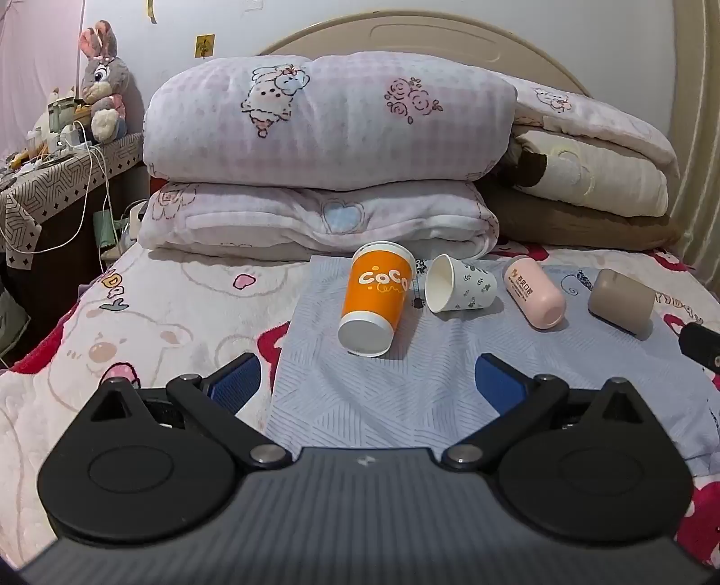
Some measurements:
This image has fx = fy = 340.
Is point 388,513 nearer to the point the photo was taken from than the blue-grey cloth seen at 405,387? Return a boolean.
True

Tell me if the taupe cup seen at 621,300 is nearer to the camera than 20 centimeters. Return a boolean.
False

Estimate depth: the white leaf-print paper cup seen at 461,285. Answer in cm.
40.2 centimeters

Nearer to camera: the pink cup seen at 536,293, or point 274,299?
The pink cup seen at 536,293

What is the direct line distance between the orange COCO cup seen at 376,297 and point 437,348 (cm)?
9.6 centimeters

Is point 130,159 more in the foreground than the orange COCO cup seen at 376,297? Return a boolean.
False

